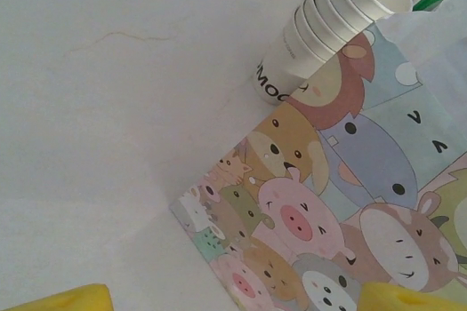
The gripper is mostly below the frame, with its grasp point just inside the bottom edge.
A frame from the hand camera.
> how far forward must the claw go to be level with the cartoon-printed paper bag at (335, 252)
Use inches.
4.0 in
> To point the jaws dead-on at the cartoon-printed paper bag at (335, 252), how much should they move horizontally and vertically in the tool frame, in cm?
right 6.2 cm, then down 6.5 cm
